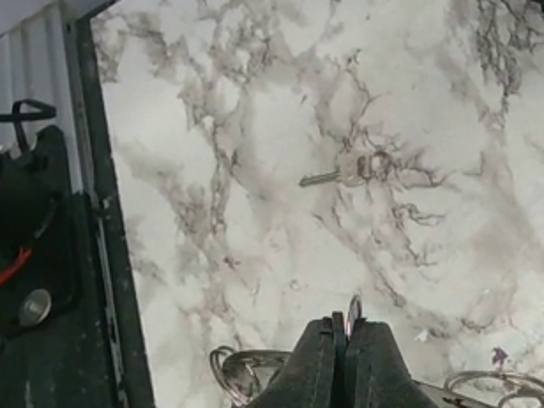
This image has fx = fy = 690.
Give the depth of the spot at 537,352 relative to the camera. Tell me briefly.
It's roughly 34.1 cm from the lens.
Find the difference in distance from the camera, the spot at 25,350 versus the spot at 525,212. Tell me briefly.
The gap is 14.4 cm.
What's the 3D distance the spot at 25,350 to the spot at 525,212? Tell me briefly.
My estimate is 36.9 cm.
